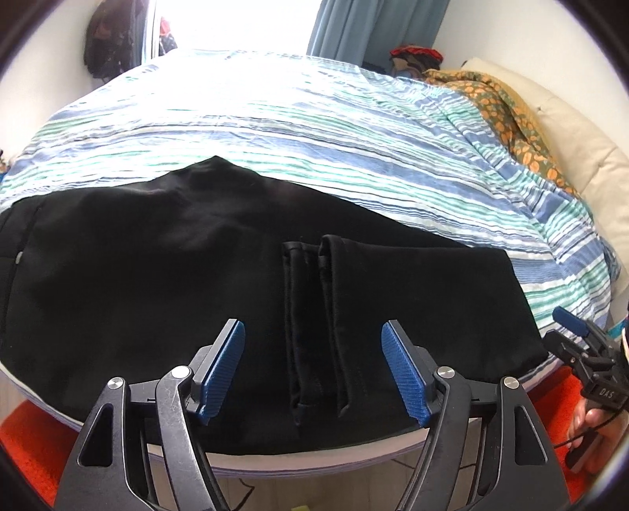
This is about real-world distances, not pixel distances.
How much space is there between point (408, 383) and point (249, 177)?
0.681 feet

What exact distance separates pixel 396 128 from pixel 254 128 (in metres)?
0.396

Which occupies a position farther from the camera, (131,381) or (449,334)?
(449,334)

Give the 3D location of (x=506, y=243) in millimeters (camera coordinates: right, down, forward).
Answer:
(325, -28, 308)

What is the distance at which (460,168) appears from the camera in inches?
18.75

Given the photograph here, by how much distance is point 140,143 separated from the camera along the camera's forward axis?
27.0cm

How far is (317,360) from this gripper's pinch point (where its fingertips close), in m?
0.032

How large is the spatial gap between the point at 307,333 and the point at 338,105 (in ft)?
1.943

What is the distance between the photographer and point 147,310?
0.429ft

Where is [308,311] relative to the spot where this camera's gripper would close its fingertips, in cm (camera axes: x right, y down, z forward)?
(-0.2, 0.0, 3.1)

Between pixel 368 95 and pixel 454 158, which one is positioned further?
pixel 368 95

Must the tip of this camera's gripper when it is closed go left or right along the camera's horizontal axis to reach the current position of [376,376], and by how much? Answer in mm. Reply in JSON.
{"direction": "right", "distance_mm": 43}

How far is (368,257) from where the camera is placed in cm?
18.6

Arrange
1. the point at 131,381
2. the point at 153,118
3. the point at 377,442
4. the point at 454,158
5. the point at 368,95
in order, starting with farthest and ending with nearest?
1. the point at 368,95
2. the point at 454,158
3. the point at 153,118
4. the point at 377,442
5. the point at 131,381

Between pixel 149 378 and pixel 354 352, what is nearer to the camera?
pixel 149 378

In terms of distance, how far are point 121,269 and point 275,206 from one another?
141 mm

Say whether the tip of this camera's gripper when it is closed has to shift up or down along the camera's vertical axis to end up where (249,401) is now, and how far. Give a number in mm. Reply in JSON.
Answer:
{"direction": "down", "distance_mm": 47}

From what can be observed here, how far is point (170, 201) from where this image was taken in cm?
18.1

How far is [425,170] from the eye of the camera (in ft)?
1.324

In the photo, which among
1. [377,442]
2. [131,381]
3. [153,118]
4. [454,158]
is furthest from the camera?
[454,158]

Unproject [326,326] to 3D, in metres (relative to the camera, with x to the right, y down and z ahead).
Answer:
(0.010, 0.044, 0.158)

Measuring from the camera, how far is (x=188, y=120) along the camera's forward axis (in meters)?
0.324

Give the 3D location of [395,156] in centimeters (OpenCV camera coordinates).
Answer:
(15.5, -19.2, 40.2)

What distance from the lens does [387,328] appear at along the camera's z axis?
10.8 cm

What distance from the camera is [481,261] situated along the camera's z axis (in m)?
0.231

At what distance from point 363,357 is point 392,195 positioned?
217mm

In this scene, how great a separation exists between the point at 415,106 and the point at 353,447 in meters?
1.091
